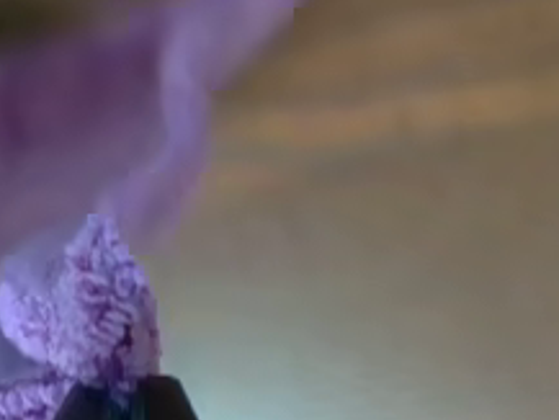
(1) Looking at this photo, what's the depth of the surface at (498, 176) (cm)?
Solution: Approximately 30 cm
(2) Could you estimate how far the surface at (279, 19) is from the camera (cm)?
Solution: Approximately 31 cm
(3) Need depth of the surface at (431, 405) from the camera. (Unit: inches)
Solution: Approximately 12 in
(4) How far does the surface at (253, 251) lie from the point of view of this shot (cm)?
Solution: Approximately 32 cm
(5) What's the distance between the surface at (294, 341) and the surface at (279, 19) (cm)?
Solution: Approximately 12 cm
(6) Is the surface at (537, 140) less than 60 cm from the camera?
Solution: Yes
